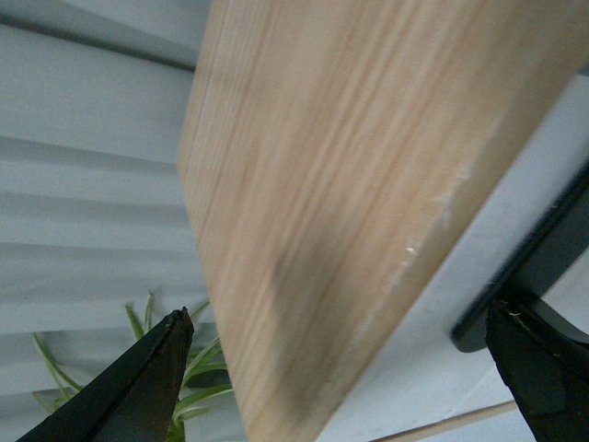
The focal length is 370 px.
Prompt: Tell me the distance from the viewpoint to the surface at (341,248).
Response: ~98 mm

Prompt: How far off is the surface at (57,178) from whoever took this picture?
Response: ~351 mm

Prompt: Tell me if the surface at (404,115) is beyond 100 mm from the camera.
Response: no

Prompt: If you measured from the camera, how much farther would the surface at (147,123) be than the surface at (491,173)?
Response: ~264 mm

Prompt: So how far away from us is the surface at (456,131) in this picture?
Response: ~72 mm

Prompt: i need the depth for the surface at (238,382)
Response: ~152 mm

